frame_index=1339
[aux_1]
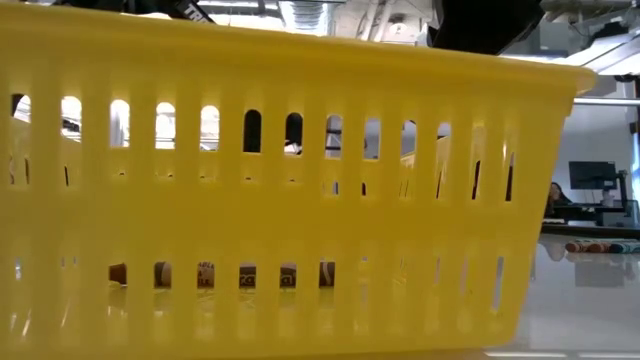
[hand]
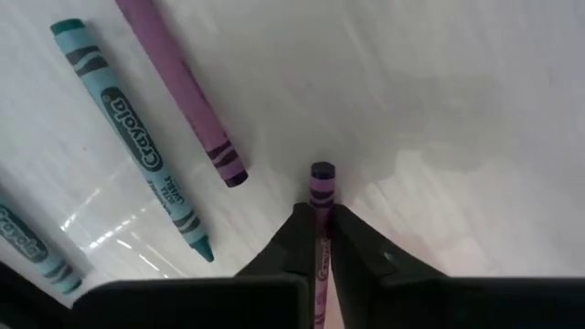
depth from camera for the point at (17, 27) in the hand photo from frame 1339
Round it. 8 cm
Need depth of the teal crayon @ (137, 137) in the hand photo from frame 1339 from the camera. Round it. 9 cm
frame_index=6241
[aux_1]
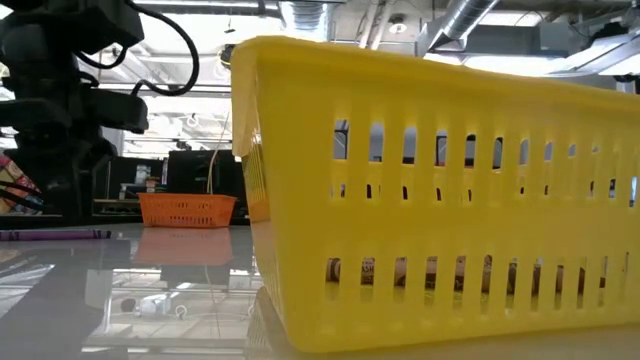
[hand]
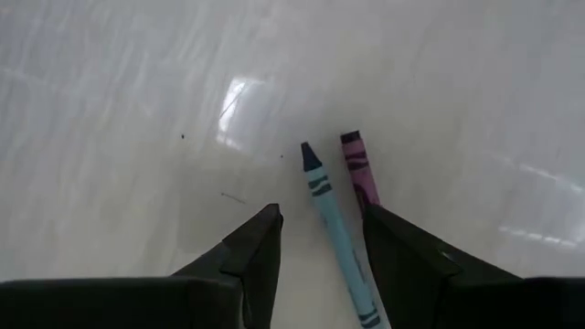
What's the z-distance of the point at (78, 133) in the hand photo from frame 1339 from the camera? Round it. 10 cm
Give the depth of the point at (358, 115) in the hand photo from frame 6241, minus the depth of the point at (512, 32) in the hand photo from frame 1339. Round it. 4 cm
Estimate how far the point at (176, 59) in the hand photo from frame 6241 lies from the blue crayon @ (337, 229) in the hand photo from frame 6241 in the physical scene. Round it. 9 cm
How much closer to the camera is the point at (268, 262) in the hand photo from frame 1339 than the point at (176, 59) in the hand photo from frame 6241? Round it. 5 cm
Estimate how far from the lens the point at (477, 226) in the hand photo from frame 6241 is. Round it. 12 cm
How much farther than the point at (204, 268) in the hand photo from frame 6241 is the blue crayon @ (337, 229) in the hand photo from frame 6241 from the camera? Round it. 5 cm
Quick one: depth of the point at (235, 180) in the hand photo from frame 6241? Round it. 12 cm
